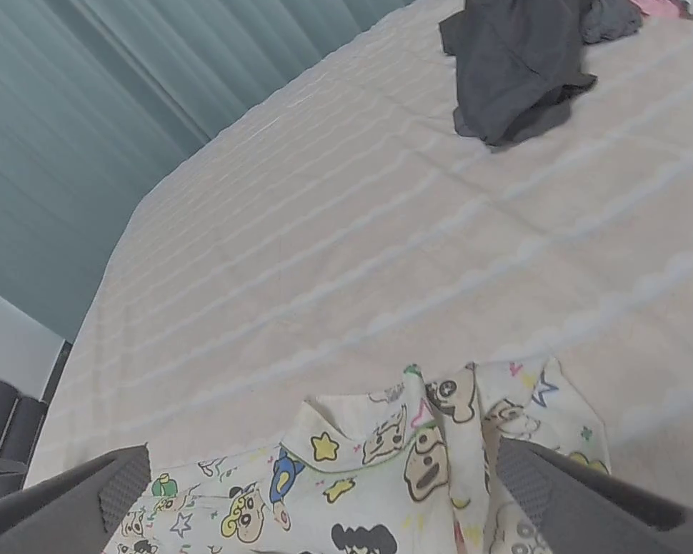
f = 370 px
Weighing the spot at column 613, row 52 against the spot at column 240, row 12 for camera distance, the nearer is the spot at column 613, row 52.
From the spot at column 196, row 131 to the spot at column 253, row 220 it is 107.2 cm.
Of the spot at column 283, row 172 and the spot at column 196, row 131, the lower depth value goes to the spot at column 283, row 172.
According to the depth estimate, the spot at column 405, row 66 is 68.0 cm from the camera.
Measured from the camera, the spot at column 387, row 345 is 31.6 cm away.
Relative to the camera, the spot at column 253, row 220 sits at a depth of 61.2 cm.
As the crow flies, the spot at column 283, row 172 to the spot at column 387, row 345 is 46.6 cm.
